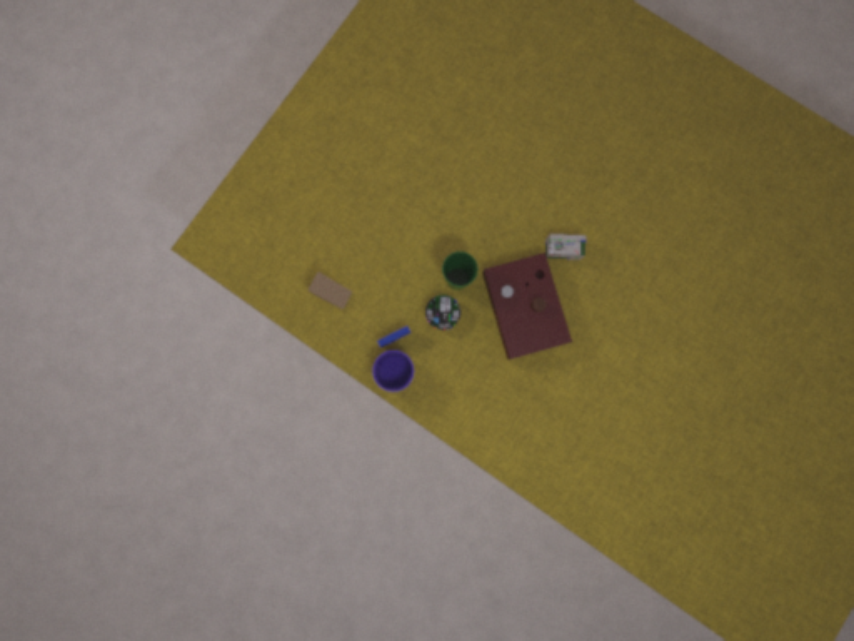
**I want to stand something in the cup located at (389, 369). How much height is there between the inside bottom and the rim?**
63 mm

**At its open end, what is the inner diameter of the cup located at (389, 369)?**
81 mm

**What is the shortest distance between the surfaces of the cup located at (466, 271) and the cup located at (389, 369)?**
178 mm

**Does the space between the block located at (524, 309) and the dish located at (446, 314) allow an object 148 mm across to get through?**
no

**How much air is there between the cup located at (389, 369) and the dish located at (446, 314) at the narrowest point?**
88 mm

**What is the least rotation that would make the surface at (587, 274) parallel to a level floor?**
0 deg

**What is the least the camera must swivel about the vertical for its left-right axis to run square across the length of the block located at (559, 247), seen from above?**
85 deg

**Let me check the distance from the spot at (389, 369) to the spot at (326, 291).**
228 mm

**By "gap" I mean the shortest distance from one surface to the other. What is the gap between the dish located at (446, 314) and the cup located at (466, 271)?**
18 mm

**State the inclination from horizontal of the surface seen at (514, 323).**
0 deg

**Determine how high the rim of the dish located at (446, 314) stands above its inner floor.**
20 mm

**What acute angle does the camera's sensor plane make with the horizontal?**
6 deg

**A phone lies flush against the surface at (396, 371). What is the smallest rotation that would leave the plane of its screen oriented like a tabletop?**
0 deg

